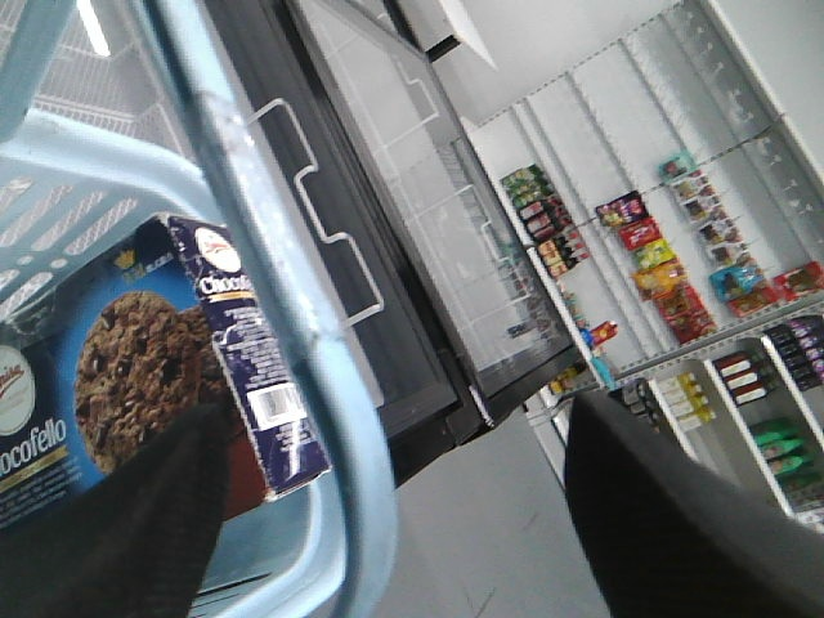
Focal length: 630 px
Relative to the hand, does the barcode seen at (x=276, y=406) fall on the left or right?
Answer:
left
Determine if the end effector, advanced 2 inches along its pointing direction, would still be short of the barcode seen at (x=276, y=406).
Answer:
Yes.
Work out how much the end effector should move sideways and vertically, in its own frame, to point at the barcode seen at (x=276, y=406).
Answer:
Left by 1.8 inches; down by 2.6 inches.
